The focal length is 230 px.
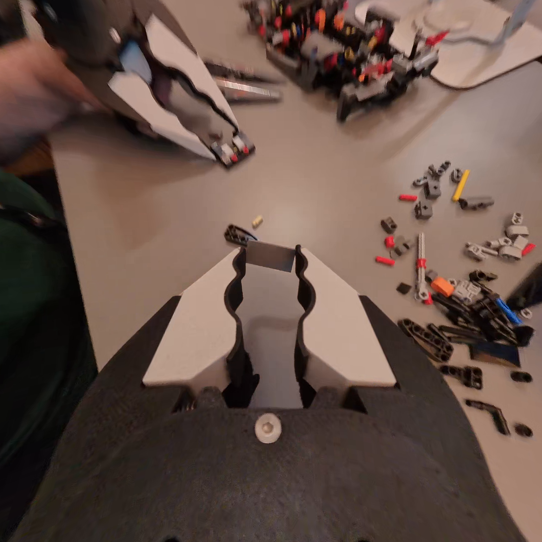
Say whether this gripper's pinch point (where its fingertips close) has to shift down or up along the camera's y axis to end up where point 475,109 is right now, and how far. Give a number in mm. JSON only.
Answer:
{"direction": "up", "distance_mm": 170}

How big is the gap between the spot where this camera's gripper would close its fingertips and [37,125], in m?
0.333

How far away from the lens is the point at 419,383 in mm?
62

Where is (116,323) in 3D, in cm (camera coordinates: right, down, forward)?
(-13.4, 4.6, 19.8)

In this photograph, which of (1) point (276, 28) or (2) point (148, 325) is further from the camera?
(1) point (276, 28)

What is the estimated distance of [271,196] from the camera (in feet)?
0.773

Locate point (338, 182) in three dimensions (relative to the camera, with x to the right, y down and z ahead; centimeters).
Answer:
(7.0, -9.2, 23.7)

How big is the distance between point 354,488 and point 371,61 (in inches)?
12.48

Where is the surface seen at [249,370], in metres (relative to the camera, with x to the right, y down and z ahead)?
(-0.016, 0.078, 0.178)

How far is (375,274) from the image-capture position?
0.199 meters

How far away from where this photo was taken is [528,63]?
0.281 meters

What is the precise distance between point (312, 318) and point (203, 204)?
0.645 feet

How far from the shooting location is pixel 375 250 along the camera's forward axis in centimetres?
20.7

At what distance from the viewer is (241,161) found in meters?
0.255

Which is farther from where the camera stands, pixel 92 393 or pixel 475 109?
pixel 475 109

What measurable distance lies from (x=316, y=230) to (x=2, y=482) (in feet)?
1.180

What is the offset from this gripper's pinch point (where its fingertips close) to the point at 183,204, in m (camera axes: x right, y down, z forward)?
(-0.093, -0.055, 0.086)

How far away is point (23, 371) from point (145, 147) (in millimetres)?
255

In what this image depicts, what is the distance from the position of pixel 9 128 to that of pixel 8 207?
13.4 centimetres

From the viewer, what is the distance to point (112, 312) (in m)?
0.201

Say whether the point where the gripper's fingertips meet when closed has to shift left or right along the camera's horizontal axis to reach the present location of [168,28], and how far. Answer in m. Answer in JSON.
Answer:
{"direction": "left", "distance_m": 0.091}

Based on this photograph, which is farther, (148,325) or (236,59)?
(236,59)

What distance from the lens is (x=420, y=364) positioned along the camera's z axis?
6.7cm

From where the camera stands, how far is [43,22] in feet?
0.576

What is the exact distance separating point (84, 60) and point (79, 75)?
0.041 ft

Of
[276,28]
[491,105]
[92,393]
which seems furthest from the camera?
[276,28]

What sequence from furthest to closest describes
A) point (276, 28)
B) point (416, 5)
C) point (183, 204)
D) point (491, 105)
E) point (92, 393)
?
point (416, 5)
point (276, 28)
point (491, 105)
point (183, 204)
point (92, 393)
